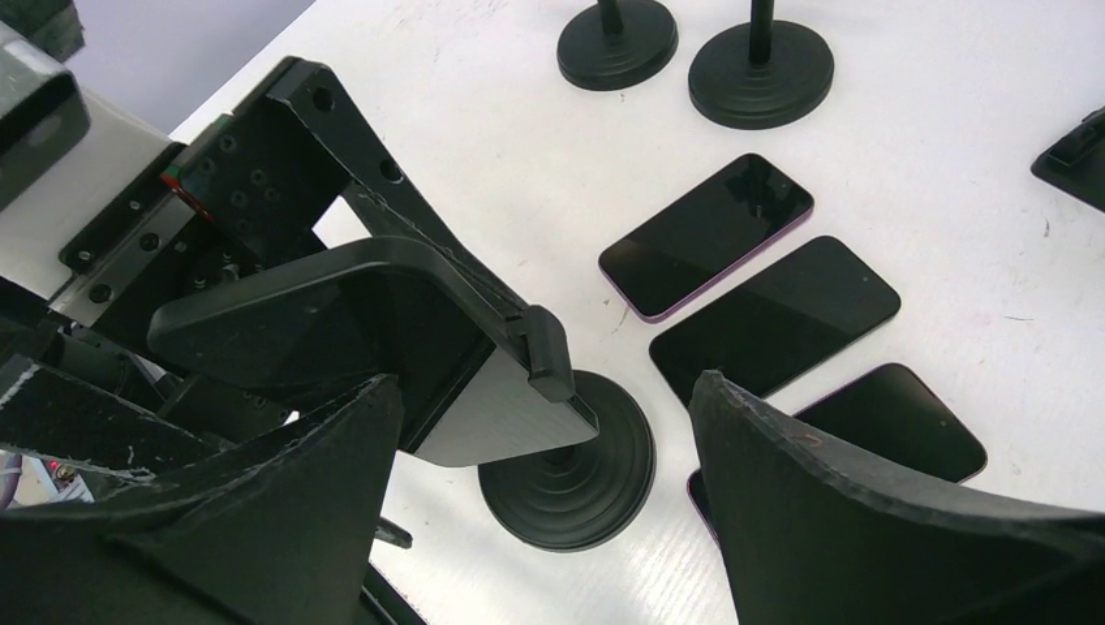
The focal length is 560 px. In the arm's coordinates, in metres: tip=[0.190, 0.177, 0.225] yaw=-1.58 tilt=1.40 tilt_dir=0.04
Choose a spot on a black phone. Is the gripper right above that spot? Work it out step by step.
Black phone: pixel (884, 413)
Spot straight below the gripper: (652, 519)
Error right in the image ≈ 0.136 m
Error up in the image ≈ 0.049 m
Image right, in the arm's axes = (cos(yaw), sin(yaw)) = (cos(-1.58), sin(-1.58)) = (-0.009, -1.000)
Image up, in the arm's axes = (-sin(yaw), cos(yaw)) = (1.000, -0.009)
Move = error right × image right + error up × image up = 0.136 × (-0.009, -1.000) + 0.049 × (1.000, -0.009) = (0.048, -0.136) m
Target = tip + move = (0.190, 0.177) + (0.048, -0.136) = (0.238, 0.041) m
Length of the move = √(0.048² + (-0.136)²) = 0.144 m
Lined up (within 0.02 m)? 0.144 ≥ 0.02, so no
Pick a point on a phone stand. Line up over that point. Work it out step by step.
Phone stand: pixel (761, 68)
Spot straight below the gripper: (652, 519)
Error right in the image ≈ 0.121 m
Error up in the image ≈ 0.336 m
Image right, in the arm's axes = (cos(yaw), sin(yaw)) = (cos(-1.58), sin(-1.58)) = (-0.009, -1.000)
Image up, in the arm's axes = (-sin(yaw), cos(yaw)) = (1.000, -0.009)
Move = error right × image right + error up × image up = 0.121 × (-0.009, -1.000) + 0.336 × (1.000, -0.009) = (0.335, -0.124) m
Target = tip + move = (0.190, 0.177) + (0.335, -0.124) = (0.525, 0.053) m
Length of the move = √(0.335² + (-0.124)²) = 0.357 m
Already lined up (within 0.02 m)? 0.357 ≥ 0.02, so no
